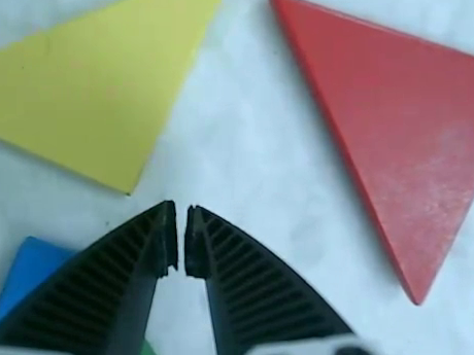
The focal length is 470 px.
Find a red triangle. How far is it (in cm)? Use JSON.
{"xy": [406, 121], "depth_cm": 12.3}
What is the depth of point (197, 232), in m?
0.114
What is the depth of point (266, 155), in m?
0.134
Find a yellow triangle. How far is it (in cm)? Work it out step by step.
Pixel: (85, 100)
Edge pixels: (68, 20), (134, 187)
Size in pixels = √((134 - 68)² + (187 - 20)²) = 180 px
True size ≈ 5.0 cm
Distance from the camera = focal length · true size / size in pixels = 470 · 5.0 / 180 = 13.1 cm
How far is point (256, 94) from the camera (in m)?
0.130
